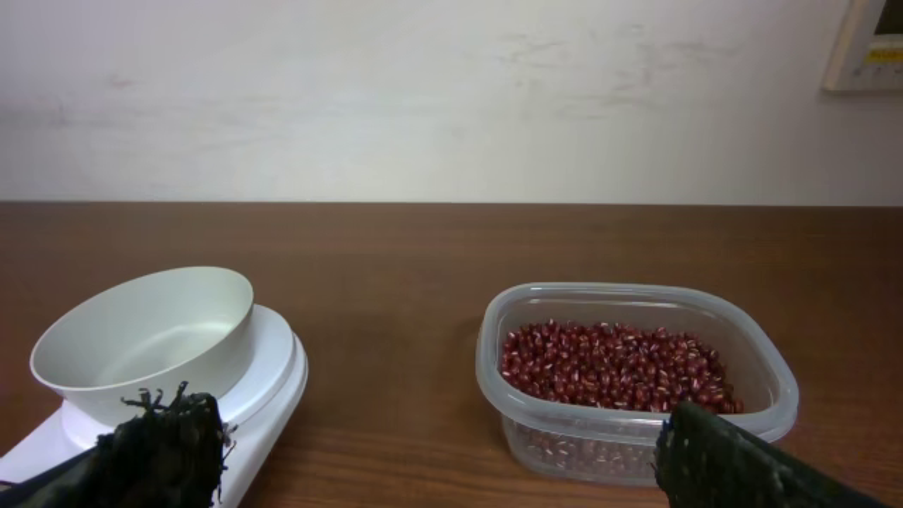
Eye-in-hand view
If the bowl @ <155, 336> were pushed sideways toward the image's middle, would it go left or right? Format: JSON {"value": "right"}
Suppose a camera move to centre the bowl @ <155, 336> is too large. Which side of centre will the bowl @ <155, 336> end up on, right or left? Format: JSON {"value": "right"}
